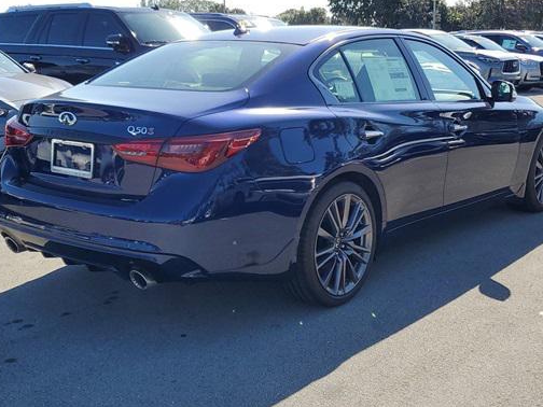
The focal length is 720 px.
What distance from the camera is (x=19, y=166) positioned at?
4.00 m

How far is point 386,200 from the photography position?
435cm

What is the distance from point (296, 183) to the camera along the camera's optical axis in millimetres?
3689

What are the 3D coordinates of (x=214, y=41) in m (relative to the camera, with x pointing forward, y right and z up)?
(4.62, -0.36, 1.04)

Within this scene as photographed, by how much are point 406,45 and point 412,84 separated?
301 millimetres

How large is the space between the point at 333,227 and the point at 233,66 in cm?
109

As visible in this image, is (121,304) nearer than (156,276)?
No

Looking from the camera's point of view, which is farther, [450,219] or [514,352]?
[450,219]

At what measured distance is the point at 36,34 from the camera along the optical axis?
1096 centimetres

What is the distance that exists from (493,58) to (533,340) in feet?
51.7

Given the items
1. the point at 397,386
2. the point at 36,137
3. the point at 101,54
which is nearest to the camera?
the point at 397,386

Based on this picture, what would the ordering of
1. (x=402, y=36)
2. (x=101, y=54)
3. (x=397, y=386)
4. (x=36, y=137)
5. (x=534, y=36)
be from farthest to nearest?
(x=534, y=36) > (x=101, y=54) > (x=402, y=36) > (x=36, y=137) > (x=397, y=386)

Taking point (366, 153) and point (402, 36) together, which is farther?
point (402, 36)

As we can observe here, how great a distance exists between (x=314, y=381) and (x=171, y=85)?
1854 mm

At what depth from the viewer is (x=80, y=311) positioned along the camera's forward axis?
4008 millimetres

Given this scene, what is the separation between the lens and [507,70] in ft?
60.2

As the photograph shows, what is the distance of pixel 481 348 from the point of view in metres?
3.61

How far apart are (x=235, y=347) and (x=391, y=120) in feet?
5.60

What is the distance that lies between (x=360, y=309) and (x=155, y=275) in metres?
1.27

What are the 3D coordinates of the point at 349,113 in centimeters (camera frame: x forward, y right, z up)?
(410, 44, 51)

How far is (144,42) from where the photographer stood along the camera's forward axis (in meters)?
10.2

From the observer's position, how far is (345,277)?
4151mm

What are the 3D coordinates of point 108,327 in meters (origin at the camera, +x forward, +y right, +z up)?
(3.80, -0.86, -0.65)
